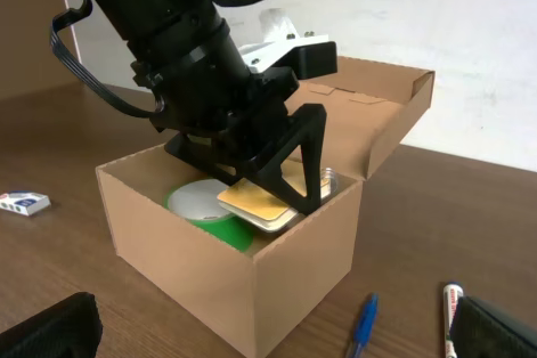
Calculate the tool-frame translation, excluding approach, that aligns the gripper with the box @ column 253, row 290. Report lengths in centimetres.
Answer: Go 1.5 cm left and 9.0 cm down.
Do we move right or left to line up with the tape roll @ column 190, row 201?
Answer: It's left for the tape roll @ column 190, row 201.
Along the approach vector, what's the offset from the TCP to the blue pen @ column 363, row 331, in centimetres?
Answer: Still 14.0 cm.
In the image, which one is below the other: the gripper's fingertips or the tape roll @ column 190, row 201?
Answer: The gripper's fingertips appear below the tape roll @ column 190, row 201 in the image.
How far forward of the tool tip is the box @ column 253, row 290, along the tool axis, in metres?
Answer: Looks like 0.108 m.
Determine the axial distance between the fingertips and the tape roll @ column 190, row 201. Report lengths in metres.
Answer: Around 0.231 m to go.
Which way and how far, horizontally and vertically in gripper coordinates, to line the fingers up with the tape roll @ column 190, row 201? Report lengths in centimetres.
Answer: Go 8.2 cm left and 9.3 cm down.
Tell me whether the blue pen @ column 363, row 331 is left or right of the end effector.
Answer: Going by the photo, right.
